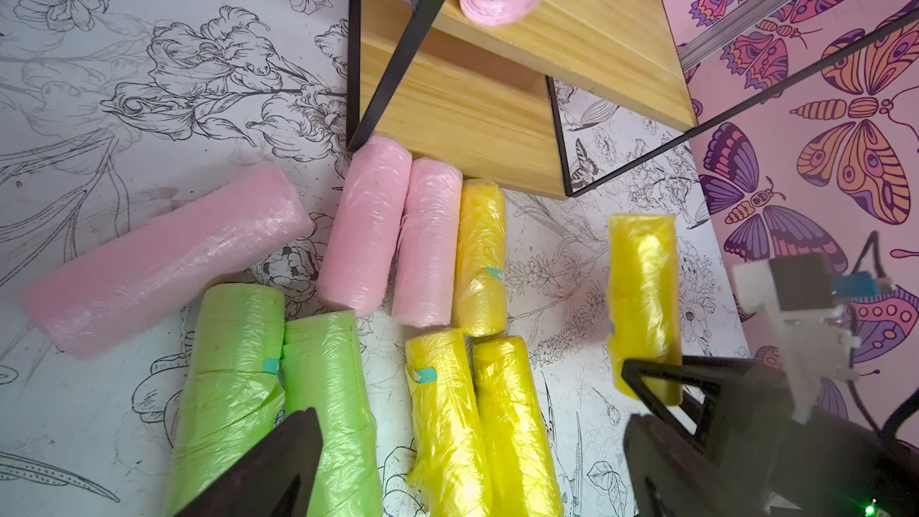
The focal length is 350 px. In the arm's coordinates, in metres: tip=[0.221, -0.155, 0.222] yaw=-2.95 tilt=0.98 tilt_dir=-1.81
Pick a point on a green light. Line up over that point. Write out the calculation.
Green light: pixel (871, 511)
Where the gripper would land: (342, 406)
Error right in the picture ~ 0.224 m
Error up in the picture ~ -0.044 m
Picture right, in the arm's axes = (cos(yaw), sin(yaw)) = (cos(-2.95), sin(-2.95)) = (-0.982, -0.190)
Picture up, in the arm's axes = (-sin(yaw), cos(yaw)) = (0.190, -0.982)
Move = error right * picture right + error up * picture up = 0.224 * (-0.982, -0.190) + (-0.044) * (0.190, -0.982) = (-0.228, 0.001) m
New position = tip + move = (0.221, -0.155) + (-0.228, 0.001) = (-0.007, -0.154) m
Length of the move = sqrt((-0.228)**2 + 0.001**2) = 0.228 m
Lined up already (within 0.02 m)? 0.228 >= 0.02, so no
